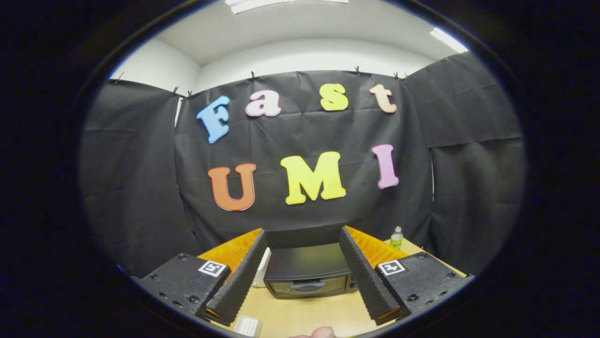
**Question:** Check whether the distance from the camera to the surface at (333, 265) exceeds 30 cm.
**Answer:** yep

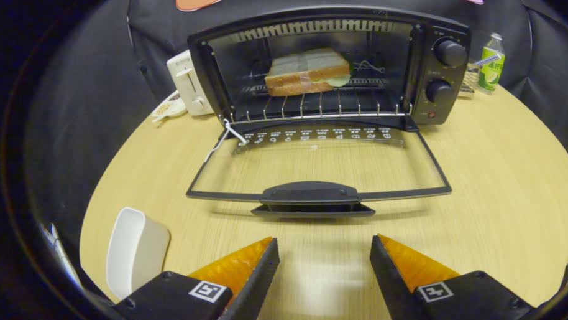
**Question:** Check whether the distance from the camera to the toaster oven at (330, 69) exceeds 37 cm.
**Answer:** nope

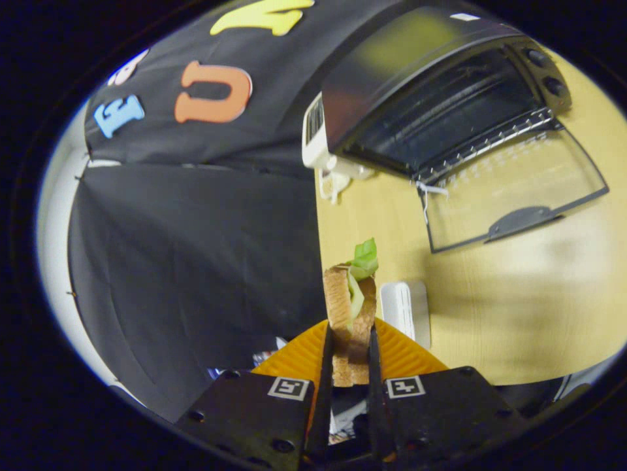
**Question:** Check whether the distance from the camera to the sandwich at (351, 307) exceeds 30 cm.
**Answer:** nope

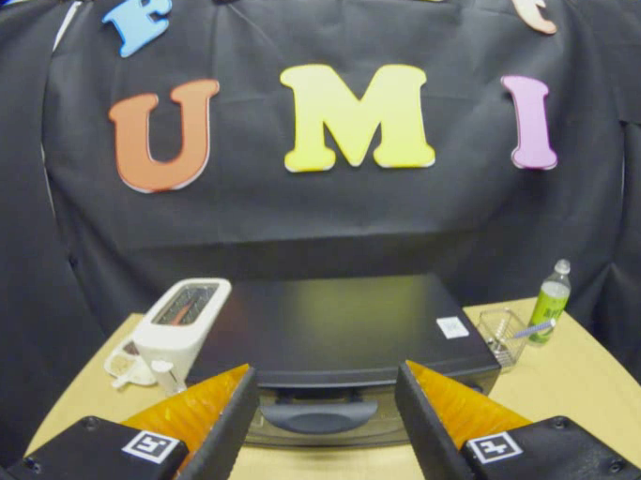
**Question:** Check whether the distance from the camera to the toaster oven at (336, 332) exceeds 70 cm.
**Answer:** nope

